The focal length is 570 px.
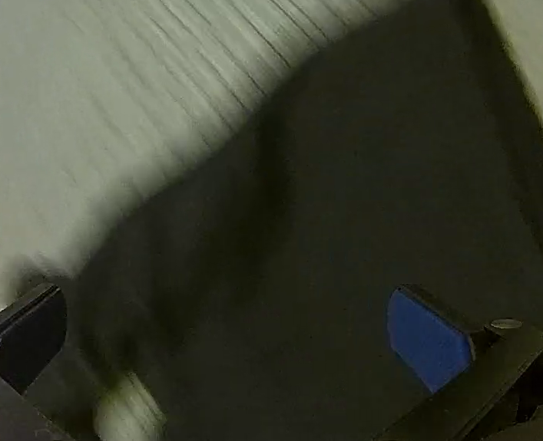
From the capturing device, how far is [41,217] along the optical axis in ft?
1.81

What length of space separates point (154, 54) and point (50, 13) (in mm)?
297

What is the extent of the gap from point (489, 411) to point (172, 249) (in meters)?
0.36

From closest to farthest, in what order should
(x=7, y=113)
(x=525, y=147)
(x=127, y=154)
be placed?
(x=525, y=147) < (x=127, y=154) < (x=7, y=113)

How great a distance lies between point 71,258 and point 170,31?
9.20 inches

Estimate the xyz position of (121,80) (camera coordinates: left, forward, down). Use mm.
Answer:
(147, 525, -137)

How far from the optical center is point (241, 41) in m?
0.43

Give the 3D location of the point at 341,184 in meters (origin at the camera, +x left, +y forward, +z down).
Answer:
(-0.042, 0.336, -0.021)

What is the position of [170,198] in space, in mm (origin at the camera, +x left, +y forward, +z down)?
(78, 433, -17)

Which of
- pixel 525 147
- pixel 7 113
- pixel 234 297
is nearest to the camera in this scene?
pixel 525 147

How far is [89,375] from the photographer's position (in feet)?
1.45

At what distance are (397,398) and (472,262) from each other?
0.259 feet

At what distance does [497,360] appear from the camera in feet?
0.27

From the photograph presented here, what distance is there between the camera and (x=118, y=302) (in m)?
0.44

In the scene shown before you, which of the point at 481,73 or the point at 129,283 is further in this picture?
the point at 129,283

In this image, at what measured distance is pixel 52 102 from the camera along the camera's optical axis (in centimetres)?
60.2

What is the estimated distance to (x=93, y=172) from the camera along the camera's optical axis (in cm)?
51.3

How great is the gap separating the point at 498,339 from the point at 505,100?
0.23m

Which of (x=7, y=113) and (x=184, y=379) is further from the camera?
(x=7, y=113)

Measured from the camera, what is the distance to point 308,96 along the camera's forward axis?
36.9 centimetres

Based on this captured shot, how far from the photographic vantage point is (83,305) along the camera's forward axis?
0.47 metres

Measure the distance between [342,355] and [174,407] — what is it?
5.49 inches

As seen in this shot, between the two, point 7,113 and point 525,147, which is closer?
point 525,147
